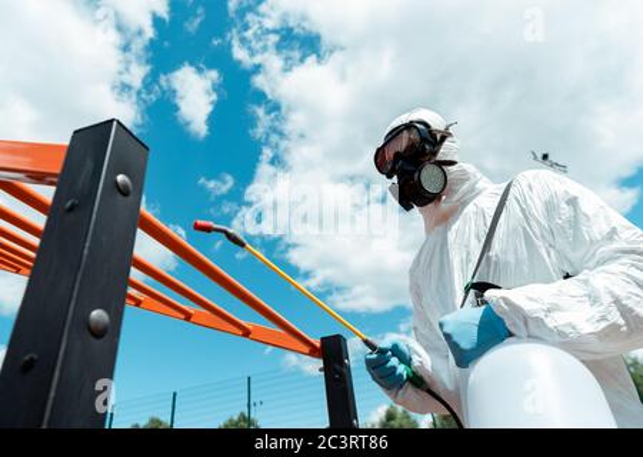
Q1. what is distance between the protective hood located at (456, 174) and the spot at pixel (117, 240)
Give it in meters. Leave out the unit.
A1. 0.890

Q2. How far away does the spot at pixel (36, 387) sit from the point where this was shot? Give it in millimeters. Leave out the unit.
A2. 670

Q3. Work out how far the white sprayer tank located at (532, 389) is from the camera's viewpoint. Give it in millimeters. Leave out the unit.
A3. 862

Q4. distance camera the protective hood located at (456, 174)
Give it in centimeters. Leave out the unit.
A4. 139.8

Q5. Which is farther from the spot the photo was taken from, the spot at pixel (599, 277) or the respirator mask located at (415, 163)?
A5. respirator mask located at (415, 163)

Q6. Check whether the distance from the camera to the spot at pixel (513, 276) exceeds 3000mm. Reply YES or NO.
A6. NO

